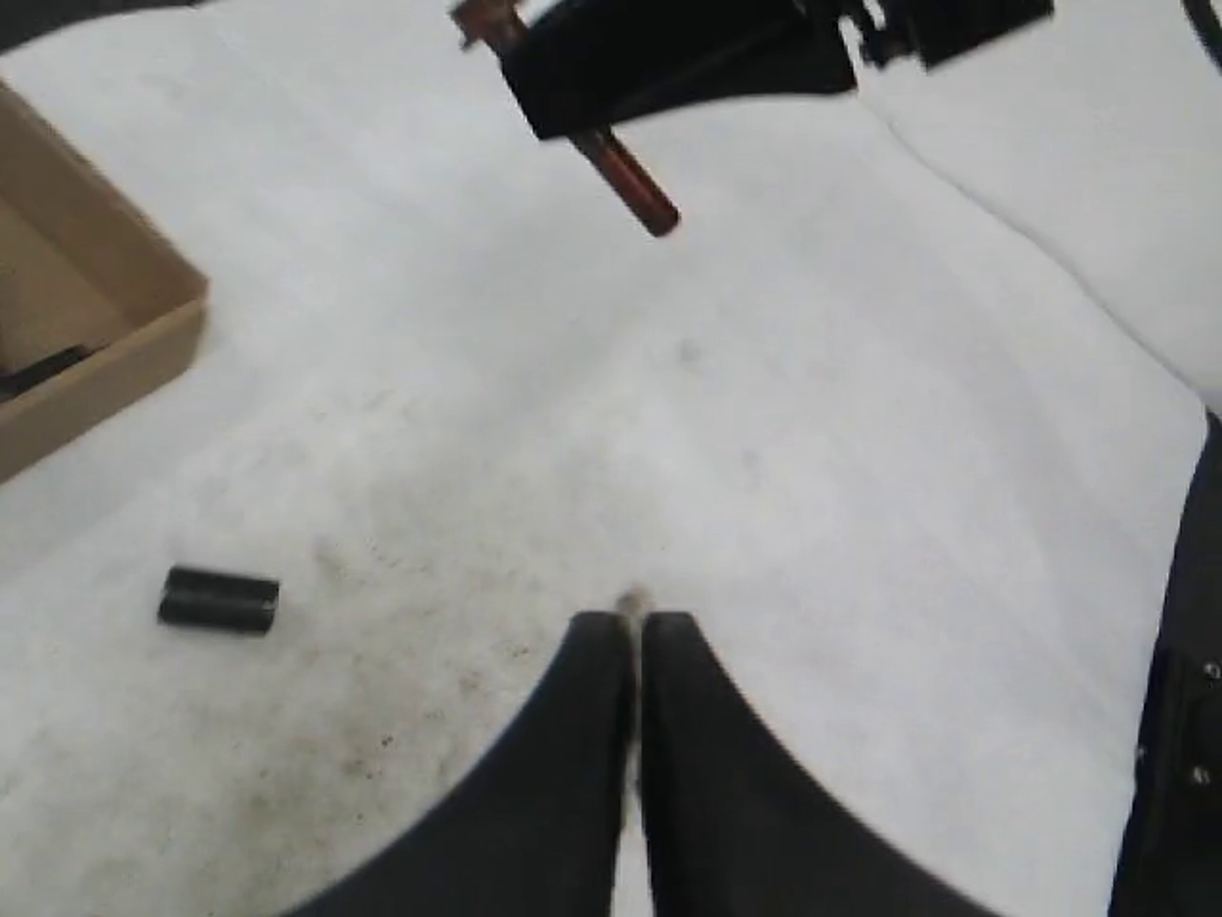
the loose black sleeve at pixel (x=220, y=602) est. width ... 1.8 cm
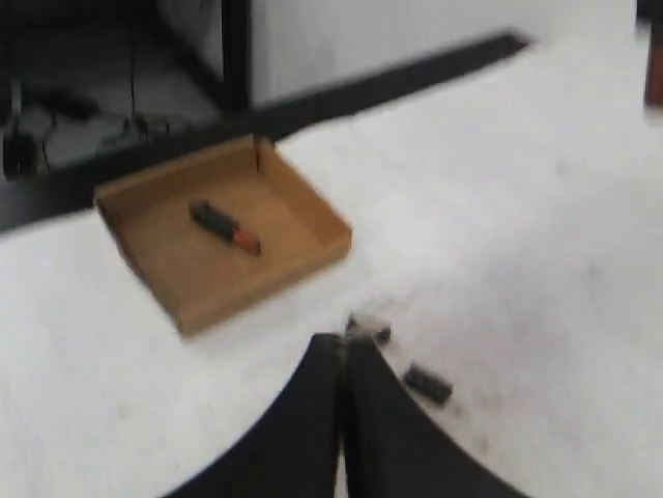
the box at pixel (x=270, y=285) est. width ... 16.2 cm
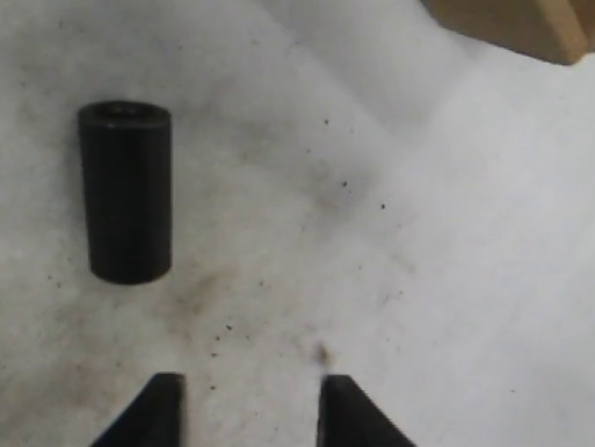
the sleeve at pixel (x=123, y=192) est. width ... 1.7 cm
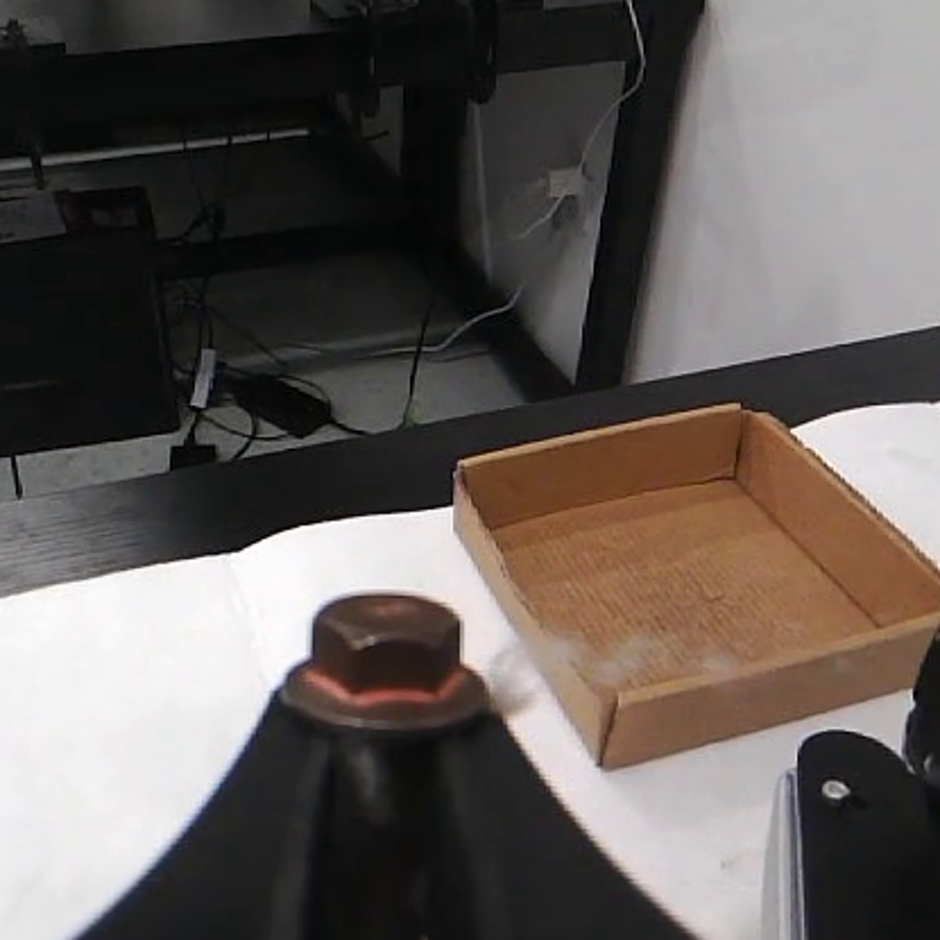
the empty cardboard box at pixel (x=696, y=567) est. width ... 17.1 cm
